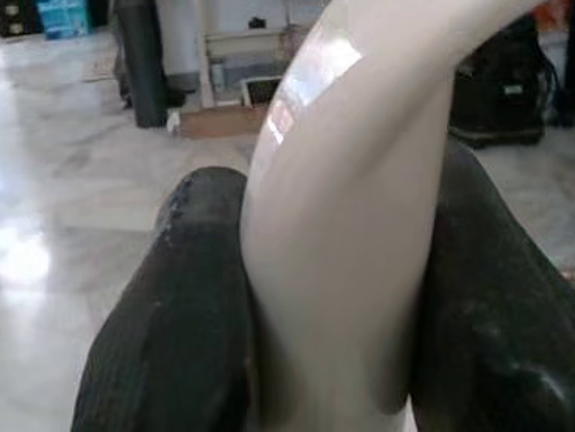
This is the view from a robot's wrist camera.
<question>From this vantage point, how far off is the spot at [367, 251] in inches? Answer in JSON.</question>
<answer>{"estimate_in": 2.5}</answer>
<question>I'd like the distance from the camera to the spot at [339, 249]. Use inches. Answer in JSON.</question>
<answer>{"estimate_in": 2.5}</answer>
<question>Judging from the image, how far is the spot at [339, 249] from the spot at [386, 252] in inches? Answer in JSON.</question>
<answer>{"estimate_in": 0.2}</answer>
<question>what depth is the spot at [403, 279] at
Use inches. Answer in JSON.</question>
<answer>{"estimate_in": 2.6}</answer>
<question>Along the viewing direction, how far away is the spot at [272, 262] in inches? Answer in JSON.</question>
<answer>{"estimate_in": 2.5}</answer>
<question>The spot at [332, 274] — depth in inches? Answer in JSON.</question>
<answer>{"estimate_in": 2.5}</answer>
